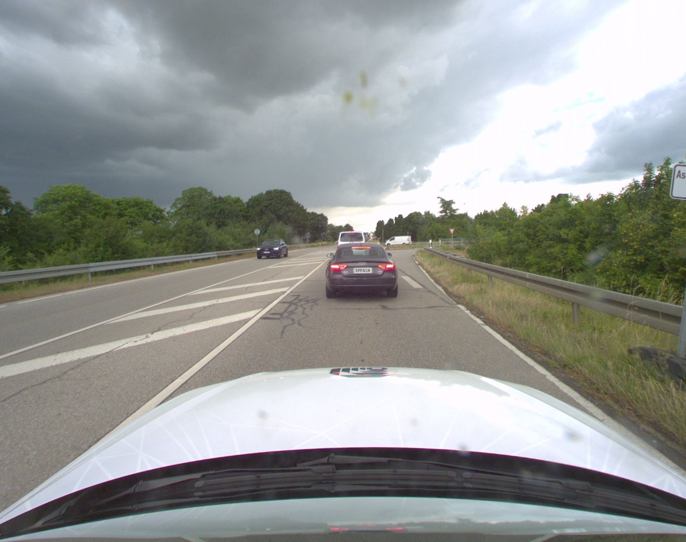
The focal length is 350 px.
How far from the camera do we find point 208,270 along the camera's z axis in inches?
717

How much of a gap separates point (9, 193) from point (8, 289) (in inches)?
1105

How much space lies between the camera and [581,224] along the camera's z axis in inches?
874

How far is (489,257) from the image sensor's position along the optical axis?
36.0m

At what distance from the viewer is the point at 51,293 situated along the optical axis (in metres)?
10.7

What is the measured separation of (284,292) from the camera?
10.0 metres

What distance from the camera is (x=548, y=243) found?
950 inches

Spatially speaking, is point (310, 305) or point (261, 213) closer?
point (310, 305)

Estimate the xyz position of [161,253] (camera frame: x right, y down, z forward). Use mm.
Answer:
(-10546, -1032, 20839)

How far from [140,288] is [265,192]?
66.3 meters

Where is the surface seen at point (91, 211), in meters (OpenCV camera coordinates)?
(-29.96, -7.12, 42.30)

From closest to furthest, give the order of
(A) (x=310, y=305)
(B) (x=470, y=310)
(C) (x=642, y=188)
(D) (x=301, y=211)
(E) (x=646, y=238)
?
1. (B) (x=470, y=310)
2. (A) (x=310, y=305)
3. (E) (x=646, y=238)
4. (C) (x=642, y=188)
5. (D) (x=301, y=211)

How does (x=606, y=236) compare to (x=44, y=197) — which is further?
(x=44, y=197)

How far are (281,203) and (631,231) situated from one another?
62016 millimetres

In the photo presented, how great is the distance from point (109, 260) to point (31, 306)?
8.53 m

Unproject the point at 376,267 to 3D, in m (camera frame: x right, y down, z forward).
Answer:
(0.79, -0.09, 8.23)

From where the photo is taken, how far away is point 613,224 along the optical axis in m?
19.4

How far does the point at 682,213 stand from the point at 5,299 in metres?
22.7

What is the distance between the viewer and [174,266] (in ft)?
71.6

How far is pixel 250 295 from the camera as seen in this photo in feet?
31.7

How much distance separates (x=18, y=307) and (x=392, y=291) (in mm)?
8907

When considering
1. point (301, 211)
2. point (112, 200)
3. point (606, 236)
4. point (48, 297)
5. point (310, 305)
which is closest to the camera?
point (310, 305)

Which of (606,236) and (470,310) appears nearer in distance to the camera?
(470,310)
